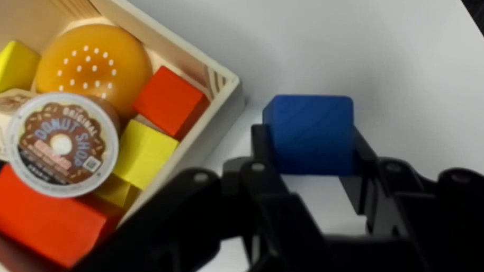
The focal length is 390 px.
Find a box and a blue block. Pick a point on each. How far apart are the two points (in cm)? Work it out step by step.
Box: pixel (50, 0), depth: about 22.5 cm
Blue block: pixel (306, 119), depth: about 14.5 cm
Offset in the image plane: about 14.9 cm
Depth offset = 22.5 - 14.5 = 8.0 cm
Distance = sqrt(offset in the image plane^2 + depth offset^2) = sqrt(14.9^2 + 8.0^2) = 16.9 cm
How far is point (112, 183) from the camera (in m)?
0.212
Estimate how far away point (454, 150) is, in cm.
22.5
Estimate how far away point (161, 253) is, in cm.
9.2
